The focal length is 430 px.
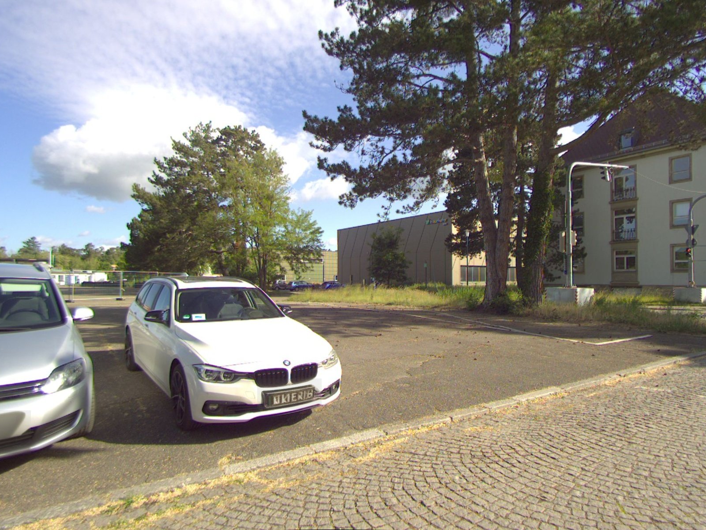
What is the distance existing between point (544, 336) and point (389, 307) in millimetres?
6987

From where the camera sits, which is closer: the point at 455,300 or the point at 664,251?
the point at 455,300

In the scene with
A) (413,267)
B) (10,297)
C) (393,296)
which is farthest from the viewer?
(413,267)

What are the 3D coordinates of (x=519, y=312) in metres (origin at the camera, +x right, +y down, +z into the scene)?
(5.88, 1.59, 15.60)

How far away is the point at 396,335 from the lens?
32.8 ft

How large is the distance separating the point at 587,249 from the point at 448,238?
12911mm

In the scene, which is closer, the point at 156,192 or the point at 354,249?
the point at 156,192

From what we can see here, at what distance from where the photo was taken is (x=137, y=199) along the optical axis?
44439 millimetres

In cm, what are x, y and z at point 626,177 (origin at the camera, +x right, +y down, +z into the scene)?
(2645, -814, 4312)

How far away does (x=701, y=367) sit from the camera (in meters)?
7.53

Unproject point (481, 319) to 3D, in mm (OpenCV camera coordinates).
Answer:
(3932, 1612, 13490)

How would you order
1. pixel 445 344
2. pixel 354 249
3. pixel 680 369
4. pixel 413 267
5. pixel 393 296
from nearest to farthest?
pixel 680 369 < pixel 445 344 < pixel 393 296 < pixel 413 267 < pixel 354 249

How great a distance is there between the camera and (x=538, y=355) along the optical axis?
27.0ft

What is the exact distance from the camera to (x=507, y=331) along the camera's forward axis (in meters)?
11.0

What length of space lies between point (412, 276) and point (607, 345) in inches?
1919

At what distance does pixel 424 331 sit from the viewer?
10.8m

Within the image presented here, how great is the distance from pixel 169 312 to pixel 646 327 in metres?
12.2

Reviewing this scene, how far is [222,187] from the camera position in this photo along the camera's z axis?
138 feet

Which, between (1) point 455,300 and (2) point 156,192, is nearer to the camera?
(1) point 455,300

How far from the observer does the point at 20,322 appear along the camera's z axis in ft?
12.6

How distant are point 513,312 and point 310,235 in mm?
28583

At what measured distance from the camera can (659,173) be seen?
122 ft

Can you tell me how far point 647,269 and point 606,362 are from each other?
119 ft
